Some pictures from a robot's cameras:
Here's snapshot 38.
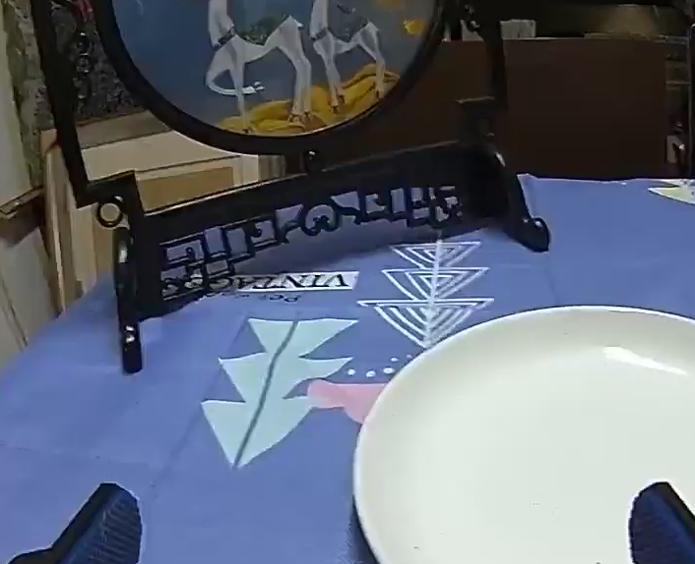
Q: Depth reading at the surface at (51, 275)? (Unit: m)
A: 1.500 m
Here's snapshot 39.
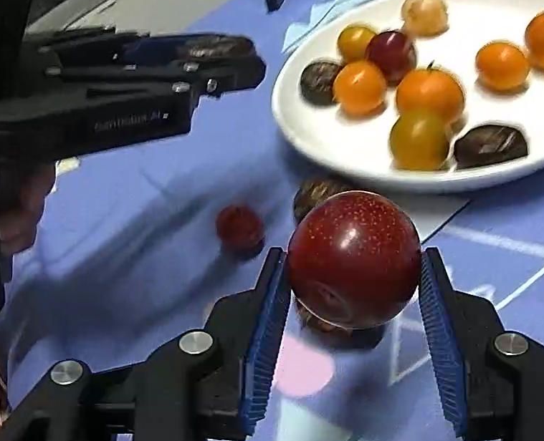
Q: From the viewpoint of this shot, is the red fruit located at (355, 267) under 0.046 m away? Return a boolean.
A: false
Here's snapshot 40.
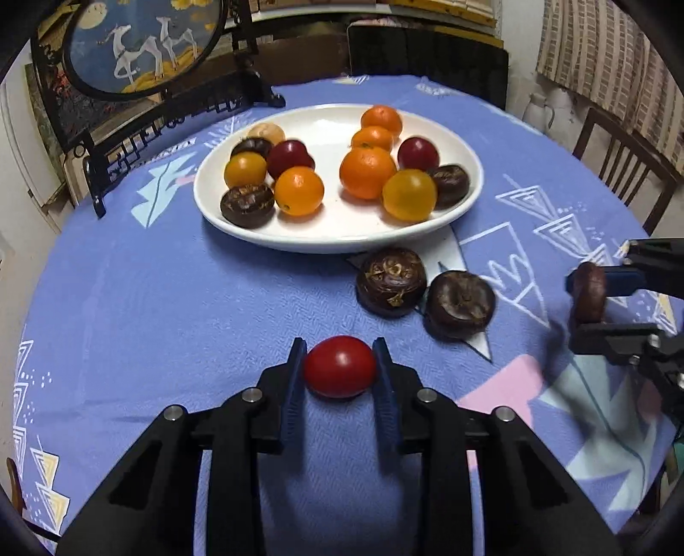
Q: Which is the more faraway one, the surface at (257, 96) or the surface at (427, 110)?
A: the surface at (257, 96)
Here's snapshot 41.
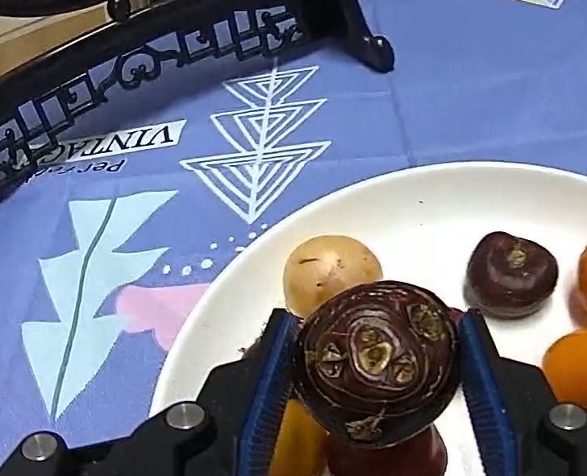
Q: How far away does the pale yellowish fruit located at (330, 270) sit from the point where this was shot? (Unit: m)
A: 0.197 m
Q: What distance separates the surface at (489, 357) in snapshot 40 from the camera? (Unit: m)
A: 0.125 m
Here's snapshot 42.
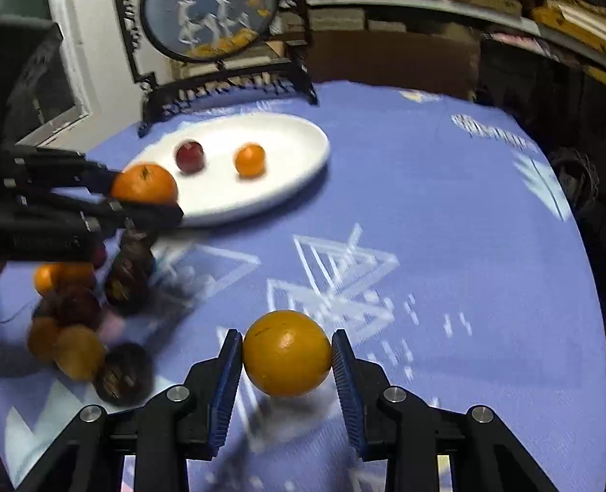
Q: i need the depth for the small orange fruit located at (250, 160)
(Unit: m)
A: 0.313 m
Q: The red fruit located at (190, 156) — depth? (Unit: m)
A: 0.332 m
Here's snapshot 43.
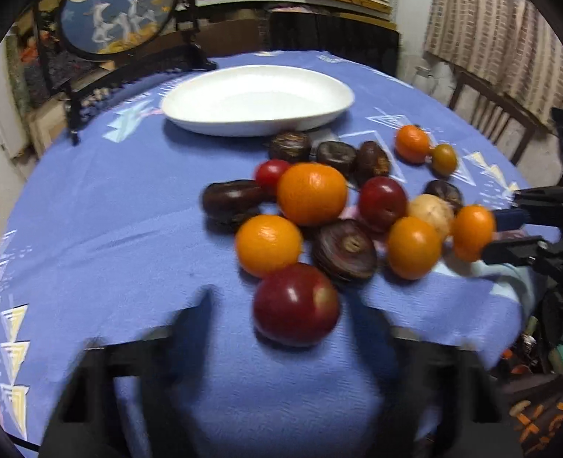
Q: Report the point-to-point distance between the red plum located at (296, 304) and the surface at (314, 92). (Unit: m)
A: 0.328 m
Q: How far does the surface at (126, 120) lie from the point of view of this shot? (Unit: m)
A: 0.285 m
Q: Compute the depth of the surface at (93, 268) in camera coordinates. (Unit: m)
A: 0.126 m
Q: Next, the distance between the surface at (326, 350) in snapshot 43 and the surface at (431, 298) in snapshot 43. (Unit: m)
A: 0.077 m
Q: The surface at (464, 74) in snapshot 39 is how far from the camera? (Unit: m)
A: 0.290 m
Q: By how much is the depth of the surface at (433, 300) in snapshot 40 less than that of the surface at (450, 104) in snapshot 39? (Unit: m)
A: 0.107 m
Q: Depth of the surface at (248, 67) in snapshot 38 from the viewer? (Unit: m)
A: 0.471 m
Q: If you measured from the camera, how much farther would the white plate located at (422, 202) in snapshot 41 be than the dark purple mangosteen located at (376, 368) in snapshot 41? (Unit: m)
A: 0.130 m
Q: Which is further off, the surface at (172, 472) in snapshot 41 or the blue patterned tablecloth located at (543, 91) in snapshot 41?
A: the blue patterned tablecloth located at (543, 91) in snapshot 41
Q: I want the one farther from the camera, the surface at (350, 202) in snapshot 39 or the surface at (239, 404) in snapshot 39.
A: the surface at (350, 202) in snapshot 39
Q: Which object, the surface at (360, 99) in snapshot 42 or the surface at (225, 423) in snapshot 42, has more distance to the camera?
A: the surface at (360, 99) in snapshot 42
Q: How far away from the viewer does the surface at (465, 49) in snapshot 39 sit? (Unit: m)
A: 0.309 m
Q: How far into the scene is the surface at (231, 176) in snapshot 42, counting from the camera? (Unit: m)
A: 0.336 m
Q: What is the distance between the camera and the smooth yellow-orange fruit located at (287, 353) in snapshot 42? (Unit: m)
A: 0.101 m
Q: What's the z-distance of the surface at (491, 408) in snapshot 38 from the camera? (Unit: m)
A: 0.325 m
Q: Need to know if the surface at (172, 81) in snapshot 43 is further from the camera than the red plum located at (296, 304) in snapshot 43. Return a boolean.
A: true
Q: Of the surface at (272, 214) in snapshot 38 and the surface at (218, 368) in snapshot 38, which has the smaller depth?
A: the surface at (218, 368) in snapshot 38
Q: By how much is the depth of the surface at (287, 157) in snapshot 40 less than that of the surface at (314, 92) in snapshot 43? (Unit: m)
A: 0.114 m
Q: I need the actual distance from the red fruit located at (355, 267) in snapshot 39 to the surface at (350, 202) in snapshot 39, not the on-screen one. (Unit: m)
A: 0.020 m
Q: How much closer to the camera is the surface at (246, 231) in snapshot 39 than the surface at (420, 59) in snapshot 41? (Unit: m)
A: 0.143 m
